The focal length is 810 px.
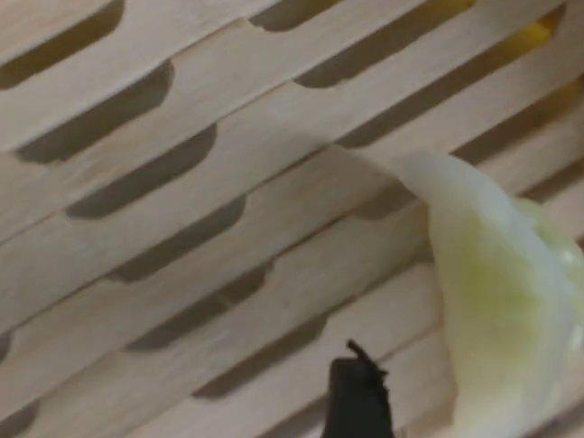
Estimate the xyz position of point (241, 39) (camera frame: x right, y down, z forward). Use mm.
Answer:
(-10, -34, 154)

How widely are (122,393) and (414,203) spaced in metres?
0.07

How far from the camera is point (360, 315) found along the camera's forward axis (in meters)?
0.15

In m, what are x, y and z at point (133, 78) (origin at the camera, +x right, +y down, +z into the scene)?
(-0.030, -0.026, 0.150)

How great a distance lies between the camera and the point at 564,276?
15.4cm

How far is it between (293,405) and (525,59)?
0.268 ft

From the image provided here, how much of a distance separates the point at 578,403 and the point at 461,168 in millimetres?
52

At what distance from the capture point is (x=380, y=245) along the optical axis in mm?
156

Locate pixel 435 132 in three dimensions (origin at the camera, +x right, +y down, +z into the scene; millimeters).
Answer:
(28, -17, 159)

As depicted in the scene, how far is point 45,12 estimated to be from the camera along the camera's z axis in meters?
0.15

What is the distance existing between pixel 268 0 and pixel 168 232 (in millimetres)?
48

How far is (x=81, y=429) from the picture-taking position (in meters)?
0.14

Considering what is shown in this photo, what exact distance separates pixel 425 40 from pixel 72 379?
93 mm

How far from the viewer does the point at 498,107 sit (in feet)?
0.53

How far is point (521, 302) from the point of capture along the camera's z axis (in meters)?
0.15

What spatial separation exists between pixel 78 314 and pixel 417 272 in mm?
64

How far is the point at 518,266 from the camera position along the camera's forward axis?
0.15 meters

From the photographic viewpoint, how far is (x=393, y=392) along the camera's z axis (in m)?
0.10
